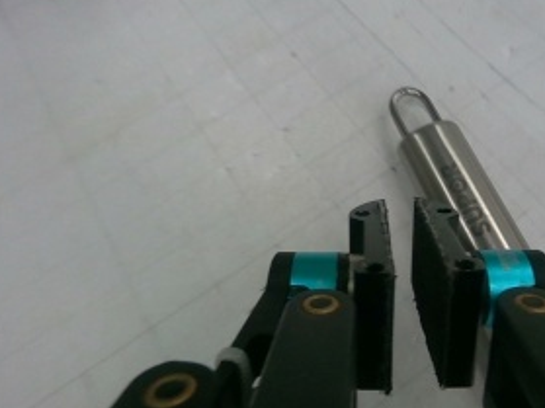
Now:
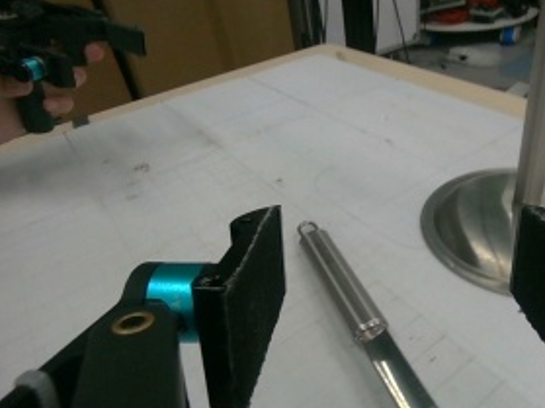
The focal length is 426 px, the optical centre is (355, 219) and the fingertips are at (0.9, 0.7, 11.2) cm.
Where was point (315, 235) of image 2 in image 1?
[433, 135]
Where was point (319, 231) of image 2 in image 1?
[441, 124]
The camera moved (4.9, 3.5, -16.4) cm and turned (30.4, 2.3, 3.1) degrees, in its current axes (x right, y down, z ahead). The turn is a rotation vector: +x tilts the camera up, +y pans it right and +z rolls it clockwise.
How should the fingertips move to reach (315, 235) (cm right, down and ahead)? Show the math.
In image 1: (433, 135)
Lens distortion: small
With the camera's turn undone = (433, 135) rotated by (-30.4, -2.3, -3.1) degrees = (419, 364)
Parallax in y = 364 - 235 = 129 px
Pixels from centre = 364 - 219 = 145 px
Depth = (focal length * move down - pixels from centre * move ahead) / parallax = (426 * 3.5 - 145 * (-16.4)) / 129 = (1491 - (-2378)) / 129 = 3869 / 129 = 30.0 cm
Right of the camera = (x - centre x) * depth / focal length = (315 - 355) * 30.0 / 426 = -2.8 cm
Down from the camera = (y - centre y) * depth / focal length = (235 - 219) * 30.0 / 426 = 1.1 cm
From the fingertips = (right, down, depth) - fingertips = (-2.8, 1.1, 30.0) - (0.9, 0.7, 11.2) = (-3.7, 0.4, 18.8) cm
Would closing now pinch that exact spot? no
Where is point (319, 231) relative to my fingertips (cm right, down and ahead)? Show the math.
In image 1: (441, 124)
Lens distortion: small
With the camera's turn undone = (441, 124) rotated by (-30.4, -2.3, -3.1) degrees = (426, 352)
Parallax in y = 352 - 231 = 121 px
Pixels from centre = 352 - 219 = 133 px
Depth = (focal length * move down - pixels from centre * move ahead) / parallax = (426 * 3.5 - 133 * (-16.4)) / 121 = (1491 - (-2181.2)) / 121 = 3672.2 / 121 = 30.3 cm
Right of the camera = (x - centre x) * depth / focal length = (319 - 355) * 30.3 / 426 = -2.6 cm
Down from the camera = (y - centre y) * depth / focal length = (231 - 219) * 30.3 / 426 = 0.9 cm
From the fingertips = (right, down, depth) - fingertips = (-2.6, 0.9, 30.3) - (0.9, 0.7, 11.2) = (-3.5, 0.2, 19.1) cm
Would closing now pinch that exact spot? no
